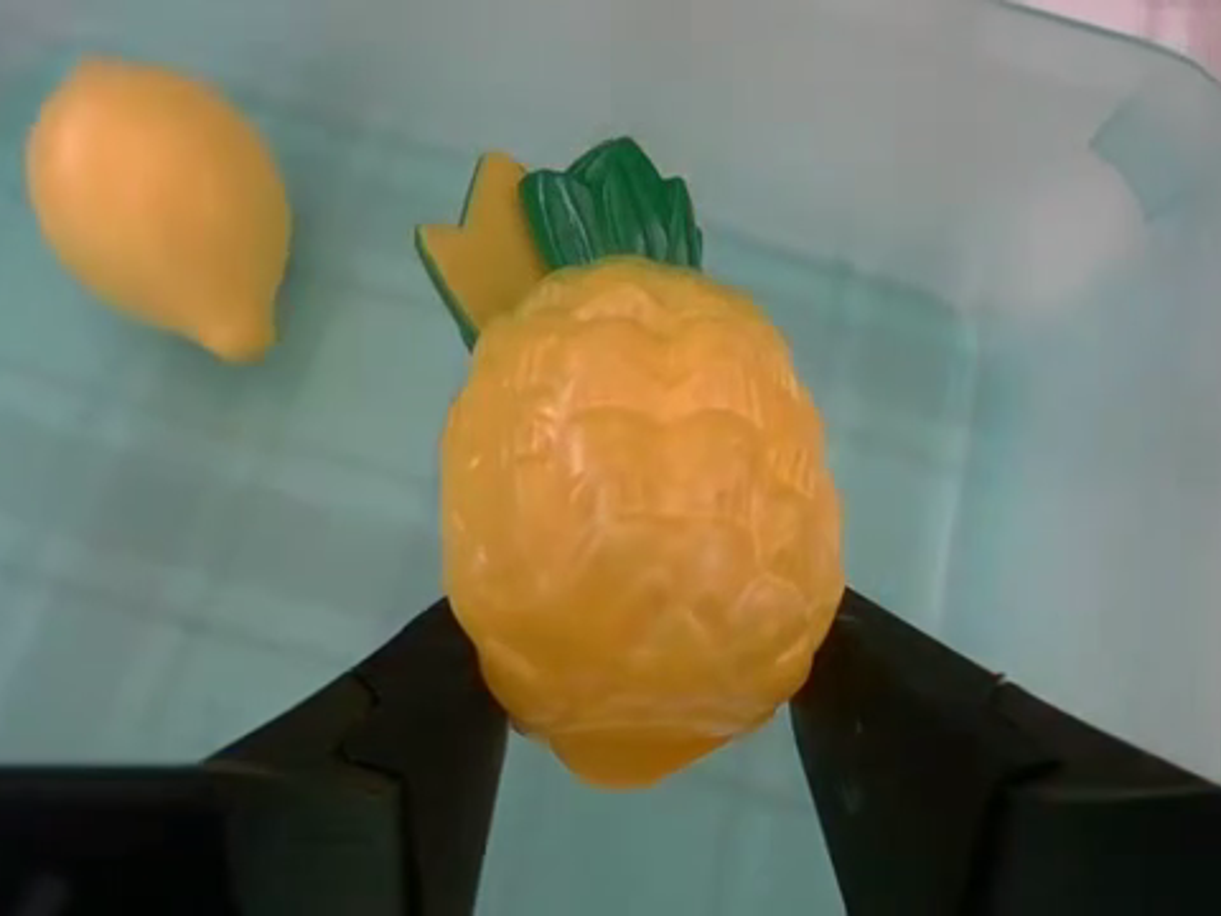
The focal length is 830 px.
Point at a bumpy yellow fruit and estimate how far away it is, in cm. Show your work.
Pixel: (153, 176)
Endpoints: (118, 305), (217, 96)
Size in pixels = sqrt((217 - 118)^2 + (305 - 96)^2) = 231 px
Real size: about 4.3 cm
Depth = focal length * real size / size in pixels = 830 * 4.3 / 231 = 15.5 cm
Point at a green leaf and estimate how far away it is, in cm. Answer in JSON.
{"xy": [606, 212], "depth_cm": 8.9}
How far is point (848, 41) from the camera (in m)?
0.215
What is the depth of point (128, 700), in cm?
15.3
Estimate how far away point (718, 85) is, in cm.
20.6
